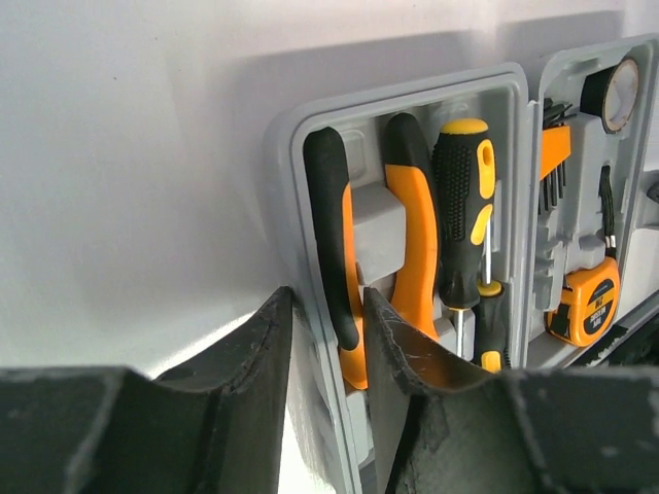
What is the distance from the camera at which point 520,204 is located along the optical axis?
19.1 cm

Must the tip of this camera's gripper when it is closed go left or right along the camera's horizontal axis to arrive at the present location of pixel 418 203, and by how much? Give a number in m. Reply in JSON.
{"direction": "right", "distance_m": 0.035}

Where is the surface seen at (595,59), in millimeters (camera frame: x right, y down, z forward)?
(133, -95, 200)

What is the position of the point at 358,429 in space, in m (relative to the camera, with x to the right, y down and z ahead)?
(0.012, 0.082, 0.179)

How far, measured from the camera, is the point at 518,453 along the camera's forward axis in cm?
3.0

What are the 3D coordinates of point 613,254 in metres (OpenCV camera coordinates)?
(0.210, 0.005, 0.297)

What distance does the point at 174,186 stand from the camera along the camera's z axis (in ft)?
0.41

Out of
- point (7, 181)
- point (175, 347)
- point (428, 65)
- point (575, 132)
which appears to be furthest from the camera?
point (575, 132)

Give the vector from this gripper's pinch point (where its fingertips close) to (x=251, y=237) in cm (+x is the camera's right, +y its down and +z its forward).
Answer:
(-2.7, -2.2, -0.6)

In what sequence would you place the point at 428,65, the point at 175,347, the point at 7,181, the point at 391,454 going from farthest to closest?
the point at 428,65 → the point at 175,347 → the point at 7,181 → the point at 391,454

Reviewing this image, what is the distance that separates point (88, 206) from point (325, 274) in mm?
76

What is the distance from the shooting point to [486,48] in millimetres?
184

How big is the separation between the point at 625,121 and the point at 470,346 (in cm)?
16.3

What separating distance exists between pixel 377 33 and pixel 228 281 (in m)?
0.11

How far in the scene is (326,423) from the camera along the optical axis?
17.5 centimetres

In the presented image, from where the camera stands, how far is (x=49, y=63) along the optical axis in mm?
100

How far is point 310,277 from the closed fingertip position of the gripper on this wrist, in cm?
1.6

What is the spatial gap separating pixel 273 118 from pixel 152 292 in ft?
0.23

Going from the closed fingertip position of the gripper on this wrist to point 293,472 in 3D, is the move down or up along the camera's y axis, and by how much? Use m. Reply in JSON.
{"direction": "down", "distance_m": 0.087}

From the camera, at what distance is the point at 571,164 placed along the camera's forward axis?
22.4 cm

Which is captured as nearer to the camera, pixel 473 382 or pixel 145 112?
pixel 473 382

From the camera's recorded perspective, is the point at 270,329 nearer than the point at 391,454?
No

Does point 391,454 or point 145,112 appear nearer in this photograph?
point 391,454

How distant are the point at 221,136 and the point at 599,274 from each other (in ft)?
0.91

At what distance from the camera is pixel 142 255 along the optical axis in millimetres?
124

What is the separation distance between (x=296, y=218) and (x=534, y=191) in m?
0.13

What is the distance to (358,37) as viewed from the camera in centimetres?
14.7
